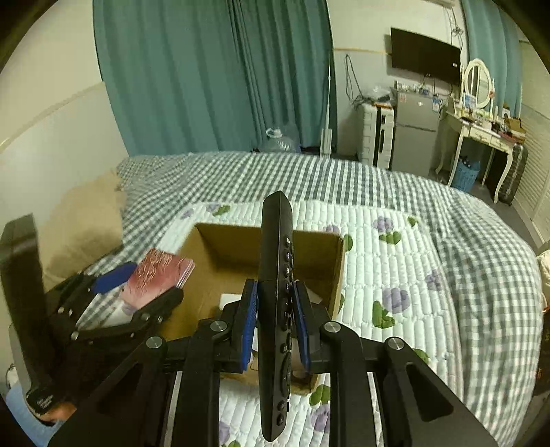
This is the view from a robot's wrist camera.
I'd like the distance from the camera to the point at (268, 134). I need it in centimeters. About 161.1 cm.
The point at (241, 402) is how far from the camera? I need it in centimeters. About 22.7 cm.
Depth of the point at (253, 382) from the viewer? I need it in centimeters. About 16.8 cm.
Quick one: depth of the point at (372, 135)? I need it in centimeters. About 150.8 cm.
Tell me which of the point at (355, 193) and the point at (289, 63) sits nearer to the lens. The point at (355, 193).
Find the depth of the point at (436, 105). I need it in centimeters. About 113.7 cm.
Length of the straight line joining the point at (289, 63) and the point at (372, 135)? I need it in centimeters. About 112.7 cm.
